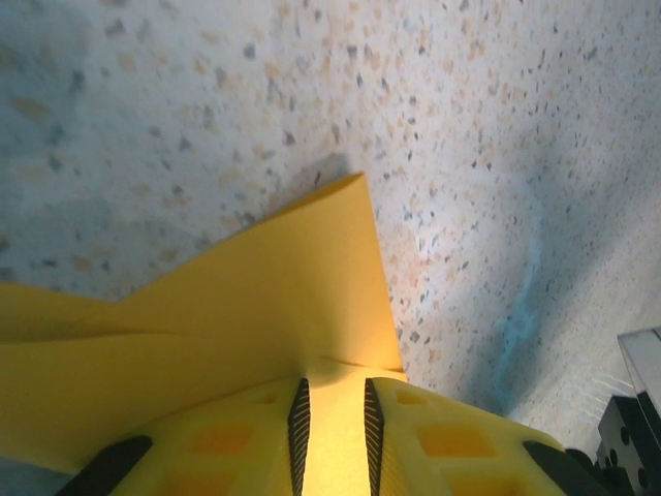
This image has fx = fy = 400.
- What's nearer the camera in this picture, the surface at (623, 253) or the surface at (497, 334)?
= surface at (497, 334)
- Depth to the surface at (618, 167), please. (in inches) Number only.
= 8
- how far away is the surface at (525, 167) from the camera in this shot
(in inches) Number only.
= 5
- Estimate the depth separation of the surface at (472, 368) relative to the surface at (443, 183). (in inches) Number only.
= 2
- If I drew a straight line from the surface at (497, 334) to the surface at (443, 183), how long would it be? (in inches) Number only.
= 3
